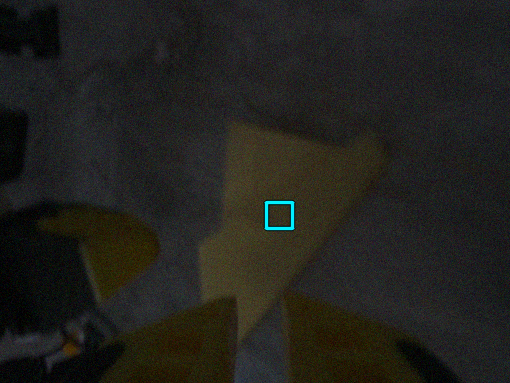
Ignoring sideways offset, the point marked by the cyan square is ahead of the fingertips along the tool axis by 6.7 cm.
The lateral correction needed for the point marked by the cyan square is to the right.
